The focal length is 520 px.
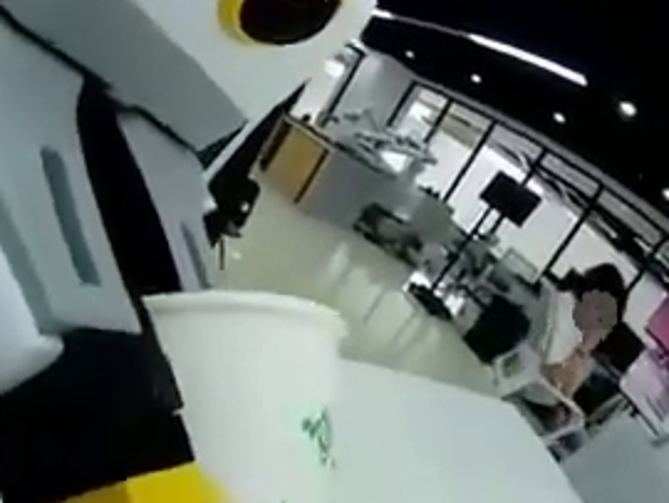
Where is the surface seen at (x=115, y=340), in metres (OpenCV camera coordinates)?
(-0.032, 0.013, 0.071)

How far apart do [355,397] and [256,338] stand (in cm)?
57.1

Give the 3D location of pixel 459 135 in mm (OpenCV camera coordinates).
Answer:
(1448, -1349, 5684)

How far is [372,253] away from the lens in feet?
16.034

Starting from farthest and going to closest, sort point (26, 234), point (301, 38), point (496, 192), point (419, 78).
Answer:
point (419, 78) → point (496, 192) → point (301, 38) → point (26, 234)

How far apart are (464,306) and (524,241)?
1.190 m

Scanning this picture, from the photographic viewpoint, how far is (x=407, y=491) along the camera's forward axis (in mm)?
525

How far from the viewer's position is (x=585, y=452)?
934 mm

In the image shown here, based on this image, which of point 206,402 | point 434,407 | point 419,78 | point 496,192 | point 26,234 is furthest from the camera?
point 419,78

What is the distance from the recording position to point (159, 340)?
8.6cm

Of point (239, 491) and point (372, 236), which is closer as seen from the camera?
point (239, 491)

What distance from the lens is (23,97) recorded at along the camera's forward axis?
0.076 m

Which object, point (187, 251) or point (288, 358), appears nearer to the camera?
point (288, 358)

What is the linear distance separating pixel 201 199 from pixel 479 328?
4.017m

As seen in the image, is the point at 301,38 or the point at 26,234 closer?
the point at 26,234

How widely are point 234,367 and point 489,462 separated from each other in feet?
2.484

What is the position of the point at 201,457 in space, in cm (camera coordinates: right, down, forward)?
(-2.2, 3.5, 8.2)

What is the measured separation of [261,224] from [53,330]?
3655 millimetres

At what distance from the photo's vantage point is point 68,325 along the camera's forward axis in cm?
6.4

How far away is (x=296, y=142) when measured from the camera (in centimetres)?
483.9

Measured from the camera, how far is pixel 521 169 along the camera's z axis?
536.6 cm

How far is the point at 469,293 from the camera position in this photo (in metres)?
4.634

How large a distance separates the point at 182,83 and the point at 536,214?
5551mm
